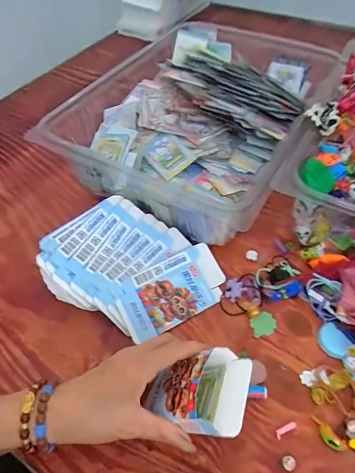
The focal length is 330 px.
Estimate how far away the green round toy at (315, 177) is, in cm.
40.2
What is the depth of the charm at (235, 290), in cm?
44.1
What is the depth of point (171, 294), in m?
0.429
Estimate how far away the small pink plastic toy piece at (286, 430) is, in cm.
34.4
